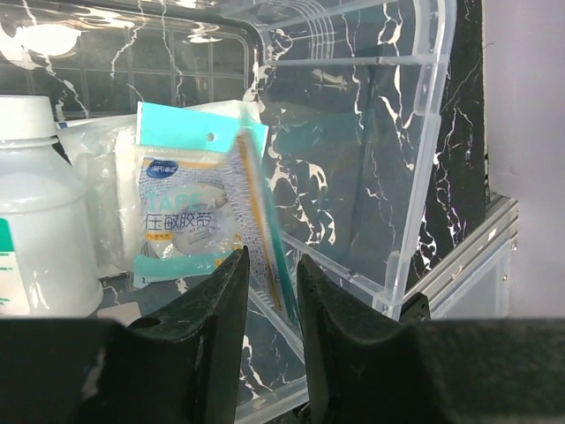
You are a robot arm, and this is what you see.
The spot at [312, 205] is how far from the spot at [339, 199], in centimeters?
It comes to 2.8 cm.

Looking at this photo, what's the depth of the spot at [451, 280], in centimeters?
Roughly 44.3 cm.

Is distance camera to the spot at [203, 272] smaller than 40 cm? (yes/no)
Yes.

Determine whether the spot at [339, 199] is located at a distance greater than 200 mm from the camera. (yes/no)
Yes.

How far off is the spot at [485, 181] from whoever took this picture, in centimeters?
Approximately 44.7 cm.

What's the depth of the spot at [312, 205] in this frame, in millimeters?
Estimated at 274 mm.

